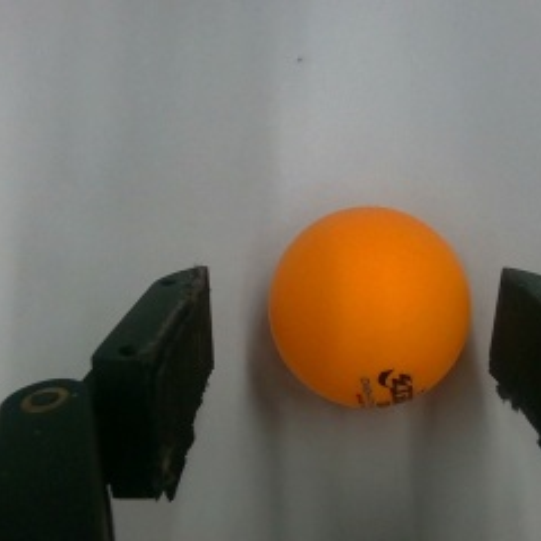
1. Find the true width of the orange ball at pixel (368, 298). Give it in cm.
3.9 centimetres.
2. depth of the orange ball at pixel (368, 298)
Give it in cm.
8.7 centimetres.
